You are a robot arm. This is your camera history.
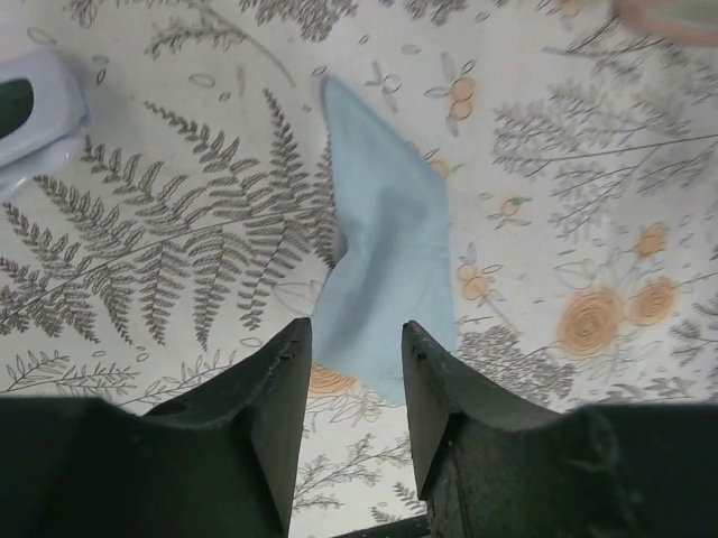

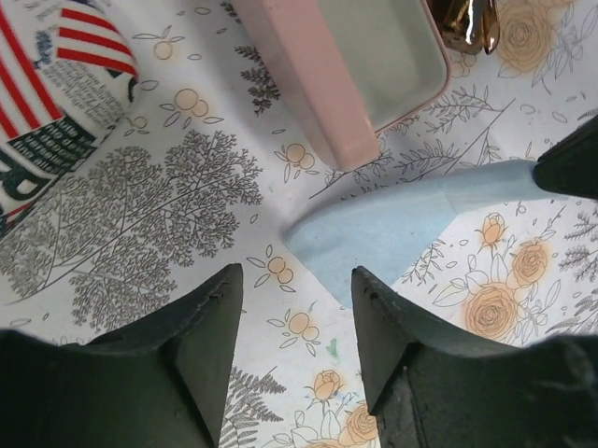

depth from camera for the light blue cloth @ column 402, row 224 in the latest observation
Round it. Its depth is about 21 centimetres.
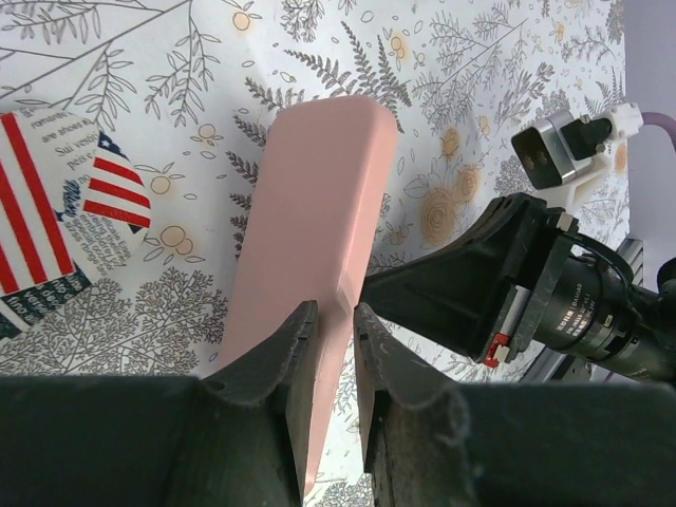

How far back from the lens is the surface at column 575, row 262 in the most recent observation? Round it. About 24 centimetres.
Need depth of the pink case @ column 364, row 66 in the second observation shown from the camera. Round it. I'd say 19 centimetres.
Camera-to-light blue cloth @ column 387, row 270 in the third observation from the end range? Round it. Estimated at 20 centimetres.
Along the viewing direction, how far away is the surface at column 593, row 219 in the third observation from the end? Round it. It's about 22 centimetres away.
